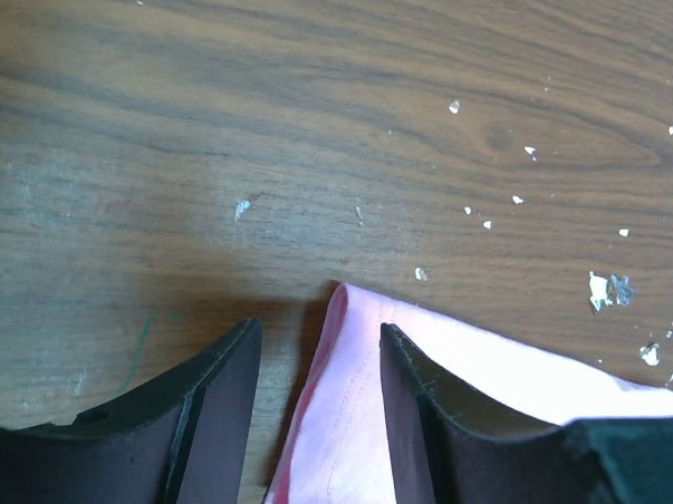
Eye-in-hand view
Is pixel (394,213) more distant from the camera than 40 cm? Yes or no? No
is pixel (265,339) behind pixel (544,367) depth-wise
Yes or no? No
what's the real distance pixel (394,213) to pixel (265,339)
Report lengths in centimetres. 7.6 cm
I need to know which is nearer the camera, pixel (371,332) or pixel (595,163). Pixel (371,332)
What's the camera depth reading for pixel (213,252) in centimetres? 16.3 cm
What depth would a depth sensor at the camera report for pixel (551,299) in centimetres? 22.5 cm
